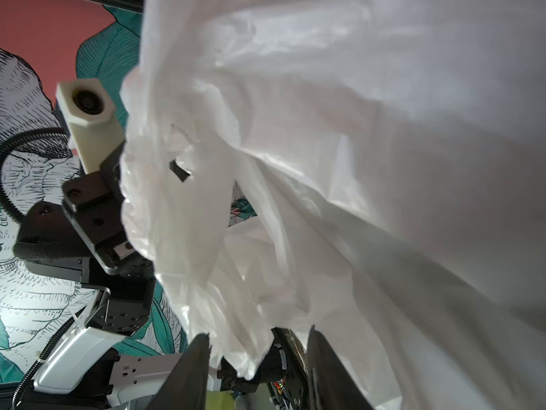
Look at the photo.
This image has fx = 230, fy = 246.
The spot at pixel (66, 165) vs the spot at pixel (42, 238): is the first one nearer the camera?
No.
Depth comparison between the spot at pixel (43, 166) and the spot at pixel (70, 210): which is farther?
The spot at pixel (43, 166), I'd say.
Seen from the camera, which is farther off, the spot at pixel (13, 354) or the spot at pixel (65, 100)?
It would be the spot at pixel (13, 354).
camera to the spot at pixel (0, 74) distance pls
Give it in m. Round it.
Depth: 0.51 metres.
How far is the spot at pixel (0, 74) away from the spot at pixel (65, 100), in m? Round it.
They're about 0.65 metres apart.
